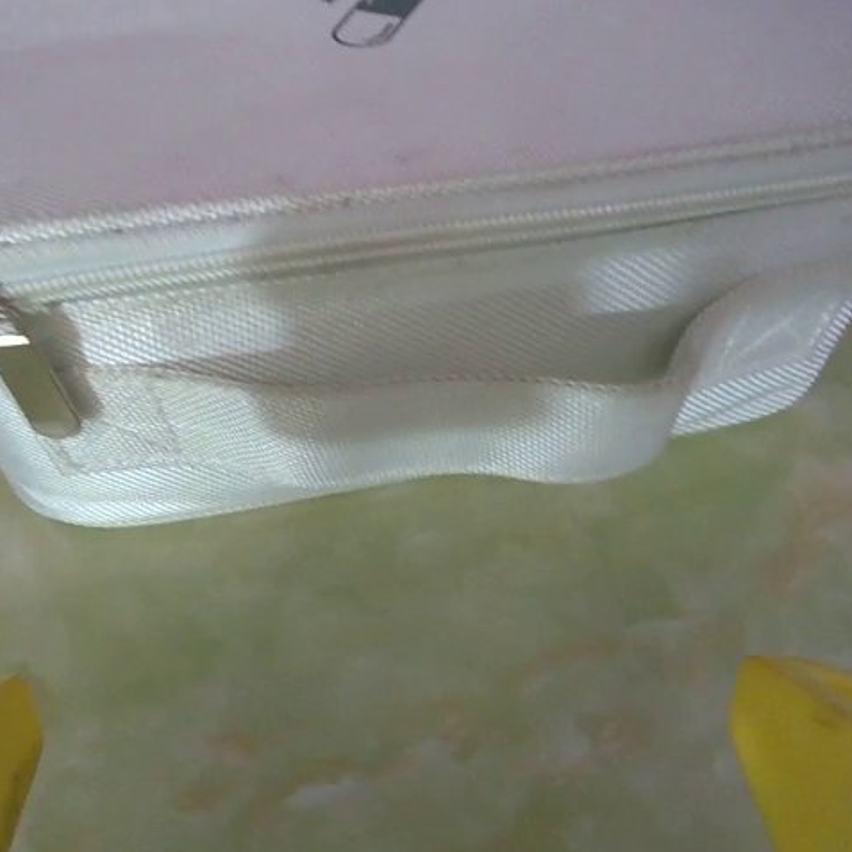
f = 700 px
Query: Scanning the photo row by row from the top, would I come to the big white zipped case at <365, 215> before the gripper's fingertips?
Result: Yes
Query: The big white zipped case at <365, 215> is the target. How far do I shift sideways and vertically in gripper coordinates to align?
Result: Left by 0.3 centimetres / up by 5.4 centimetres
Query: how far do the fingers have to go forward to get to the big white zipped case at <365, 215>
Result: Around 6.0 centimetres
